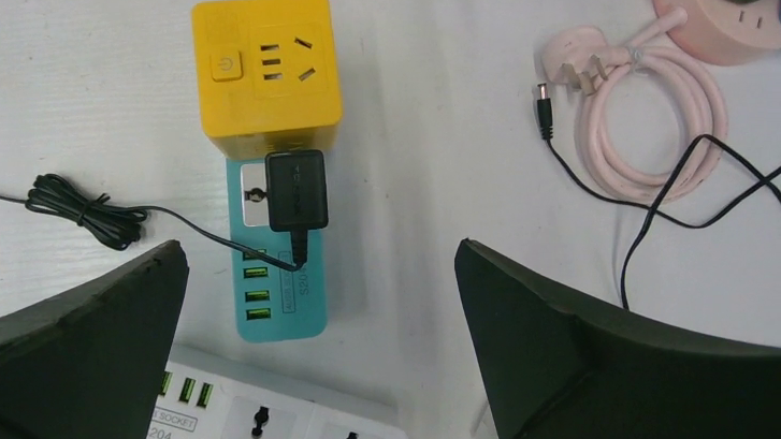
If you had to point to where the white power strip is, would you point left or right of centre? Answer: left
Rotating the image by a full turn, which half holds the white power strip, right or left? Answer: left
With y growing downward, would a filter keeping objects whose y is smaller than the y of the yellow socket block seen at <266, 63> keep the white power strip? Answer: no
